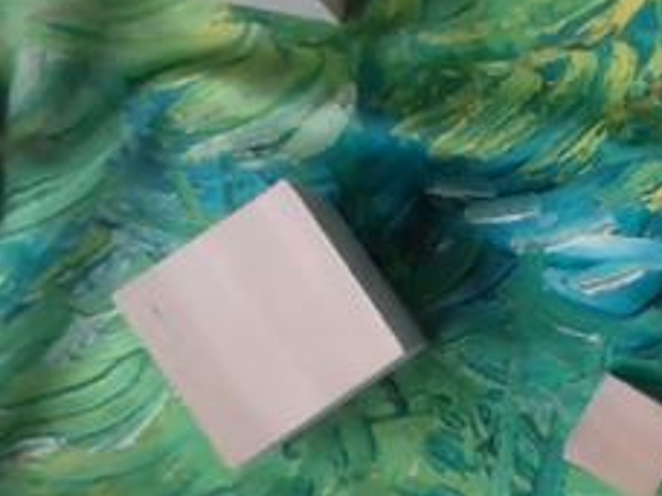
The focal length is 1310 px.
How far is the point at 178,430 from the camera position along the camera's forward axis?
436 mm

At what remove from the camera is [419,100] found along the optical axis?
42.3 centimetres

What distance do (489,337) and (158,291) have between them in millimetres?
107

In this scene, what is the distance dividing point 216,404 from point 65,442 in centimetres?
8.6

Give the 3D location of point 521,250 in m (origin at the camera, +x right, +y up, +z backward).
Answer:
(0.061, -0.001, -0.420)

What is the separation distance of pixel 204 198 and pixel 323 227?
0.07m

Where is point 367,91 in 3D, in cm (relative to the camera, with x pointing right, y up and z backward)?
(1.2, 5.0, -42.4)

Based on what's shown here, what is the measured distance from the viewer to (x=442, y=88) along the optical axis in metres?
0.42

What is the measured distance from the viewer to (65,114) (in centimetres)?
42.8

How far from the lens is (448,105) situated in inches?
16.54

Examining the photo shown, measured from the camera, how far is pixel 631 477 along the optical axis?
38.8 cm

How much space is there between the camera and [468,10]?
0.43 metres

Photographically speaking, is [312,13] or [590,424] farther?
[312,13]

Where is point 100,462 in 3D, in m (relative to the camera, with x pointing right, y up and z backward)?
(-0.073, -0.069, -0.441)

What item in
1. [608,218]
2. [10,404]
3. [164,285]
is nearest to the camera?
[164,285]

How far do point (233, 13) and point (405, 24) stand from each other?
56 mm

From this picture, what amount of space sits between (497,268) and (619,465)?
0.07m

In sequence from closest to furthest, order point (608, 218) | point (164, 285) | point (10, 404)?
point (164, 285) < point (608, 218) < point (10, 404)

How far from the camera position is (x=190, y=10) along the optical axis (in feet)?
1.46

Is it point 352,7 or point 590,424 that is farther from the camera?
point 352,7

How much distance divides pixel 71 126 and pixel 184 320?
0.279ft

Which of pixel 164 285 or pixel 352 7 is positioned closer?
pixel 164 285

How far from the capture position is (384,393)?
0.43 metres
